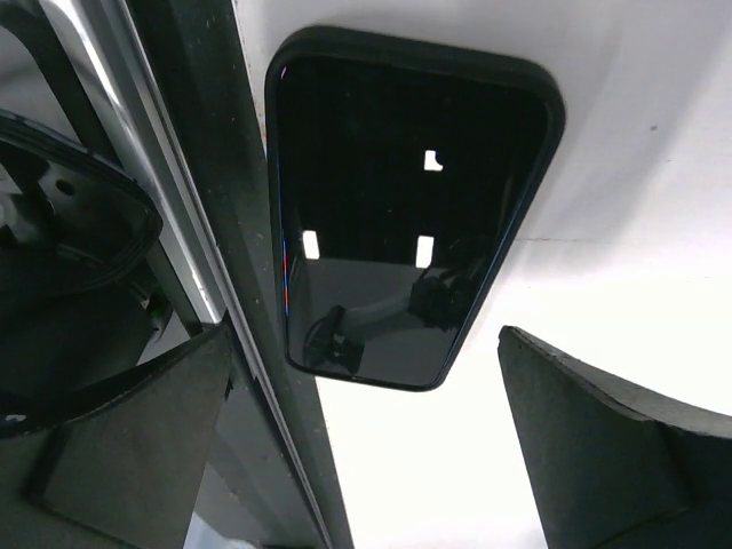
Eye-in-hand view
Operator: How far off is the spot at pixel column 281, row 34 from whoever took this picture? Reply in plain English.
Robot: The z-distance from the camera to the spot at pixel column 281, row 34 is 110 mm.
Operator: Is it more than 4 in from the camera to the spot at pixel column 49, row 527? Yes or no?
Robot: No
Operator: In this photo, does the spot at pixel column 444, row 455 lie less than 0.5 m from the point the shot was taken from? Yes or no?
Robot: Yes
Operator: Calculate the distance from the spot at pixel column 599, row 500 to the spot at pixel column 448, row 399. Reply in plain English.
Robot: Measured in 3D, the distance from the spot at pixel column 599, row 500 to the spot at pixel column 448, row 399 is 154 mm.
